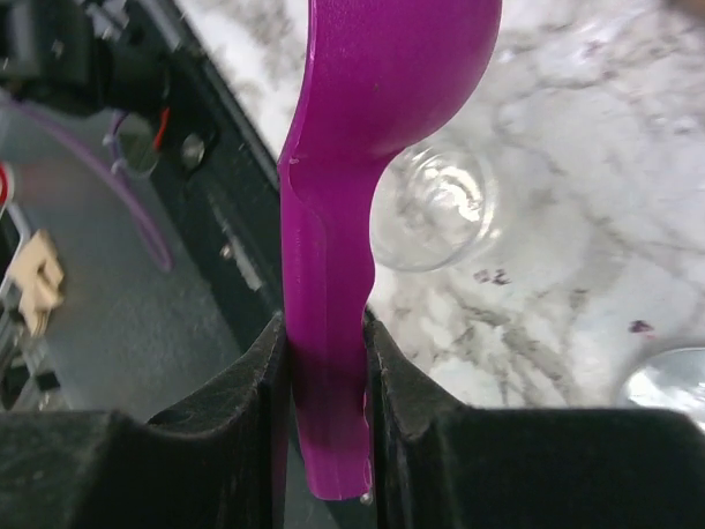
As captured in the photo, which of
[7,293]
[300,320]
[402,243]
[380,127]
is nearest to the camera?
[380,127]

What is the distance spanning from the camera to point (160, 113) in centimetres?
44.7

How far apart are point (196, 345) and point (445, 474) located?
0.456 metres

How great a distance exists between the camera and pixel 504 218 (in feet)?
0.910

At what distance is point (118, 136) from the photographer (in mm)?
507

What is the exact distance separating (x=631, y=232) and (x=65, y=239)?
64.9 cm

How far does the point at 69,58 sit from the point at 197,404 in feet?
1.209

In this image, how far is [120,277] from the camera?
0.533 m

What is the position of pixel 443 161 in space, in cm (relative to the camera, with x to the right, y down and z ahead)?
(6.0, -6.8, 29.6)

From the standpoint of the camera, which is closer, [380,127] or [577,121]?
[380,127]

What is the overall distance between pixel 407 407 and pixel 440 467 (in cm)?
3.6

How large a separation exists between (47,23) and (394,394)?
391mm

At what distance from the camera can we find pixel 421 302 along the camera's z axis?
31.5 cm

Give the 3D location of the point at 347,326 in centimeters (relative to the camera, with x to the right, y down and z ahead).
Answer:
(-0.1, 1.6, 11.9)

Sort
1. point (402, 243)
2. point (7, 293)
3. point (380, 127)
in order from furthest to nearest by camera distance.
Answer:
1. point (7, 293)
2. point (402, 243)
3. point (380, 127)

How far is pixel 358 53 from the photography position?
0.079 metres

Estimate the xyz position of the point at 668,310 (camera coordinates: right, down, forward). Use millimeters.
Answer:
(166, 24, 234)

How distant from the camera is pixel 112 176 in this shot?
1.695ft

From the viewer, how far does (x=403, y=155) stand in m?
0.312

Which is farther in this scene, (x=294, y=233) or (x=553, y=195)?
(x=553, y=195)

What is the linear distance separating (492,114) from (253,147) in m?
0.208

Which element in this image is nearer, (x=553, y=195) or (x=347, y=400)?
(x=347, y=400)

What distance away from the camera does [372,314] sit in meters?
0.332
